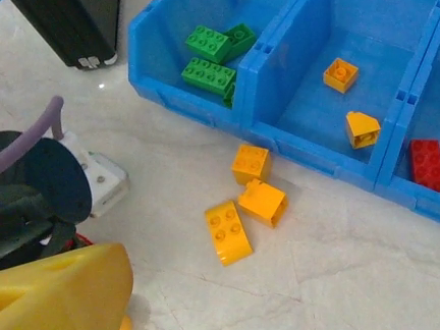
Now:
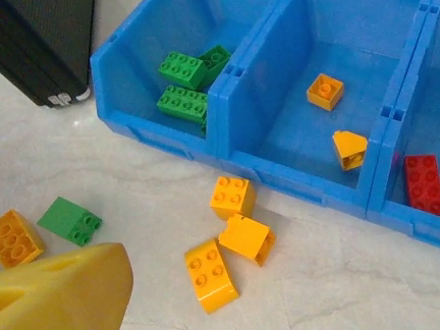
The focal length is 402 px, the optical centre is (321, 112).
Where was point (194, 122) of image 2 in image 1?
[216, 93]
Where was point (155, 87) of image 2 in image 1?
[180, 57]
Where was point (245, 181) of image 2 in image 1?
[265, 150]
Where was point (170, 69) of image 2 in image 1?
[197, 42]
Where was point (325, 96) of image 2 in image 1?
[340, 79]
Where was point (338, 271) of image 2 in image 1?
[344, 237]
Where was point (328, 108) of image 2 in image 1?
[342, 90]
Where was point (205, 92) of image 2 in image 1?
[230, 65]
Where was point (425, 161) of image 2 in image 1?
[429, 145]
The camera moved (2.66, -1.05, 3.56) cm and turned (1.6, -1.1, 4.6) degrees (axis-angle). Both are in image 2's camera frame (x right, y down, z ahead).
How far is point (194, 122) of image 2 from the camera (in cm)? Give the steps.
In image 1: (216, 93)
Lens distortion: small
Corrected for the turn = (216, 93) rotated by (-1.6, 1.1, -4.6) degrees = (224, 112)
Shift in x = 224 − 194 = 30 px
Pixels from centre = 224 − 321 = -97 px
Depth = (focal length × move right − pixels from centre × move ahead) / shift = (402 × 2.66 − (-97) × 3.56) / 30 = (1069.32 − (-345.32)) / 30 = 1414.64 / 30 = 47.2 cm
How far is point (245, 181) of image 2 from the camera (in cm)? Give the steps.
In image 1: (265, 150)
Lens distortion: small
Corrected for the turn = (265, 150) rotated by (-1.6, 1.1, -4.6) degrees = (276, 165)
Shift in x = 276 − 245 = 31 px
Pixels from centre = 276 − 321 = -45 px
Depth = (focal length × move right − pixels from centre × move ahead) / shift = (402 × 2.66 − (-45) × 3.56) / 31 = (1069.32 − (-160.2)) / 31 = 1229.52 / 31 = 39.7 cm
